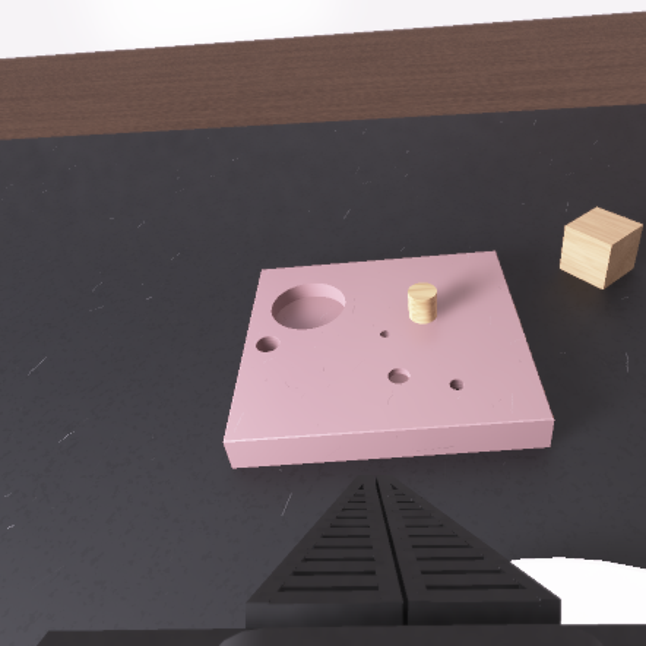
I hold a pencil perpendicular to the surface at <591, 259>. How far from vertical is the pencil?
approximately 90 deg
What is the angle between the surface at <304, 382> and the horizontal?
approximately 0 deg
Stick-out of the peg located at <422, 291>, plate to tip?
approximately 1.5 cm
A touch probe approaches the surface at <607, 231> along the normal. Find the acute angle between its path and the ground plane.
approximately 90 deg
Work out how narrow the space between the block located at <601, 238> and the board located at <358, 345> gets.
approximately 4.0 cm
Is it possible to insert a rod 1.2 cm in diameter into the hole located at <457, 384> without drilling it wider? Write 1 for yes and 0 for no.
0
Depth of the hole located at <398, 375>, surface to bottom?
approximately 0.4 cm
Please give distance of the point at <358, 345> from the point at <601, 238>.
approximately 14.9 cm
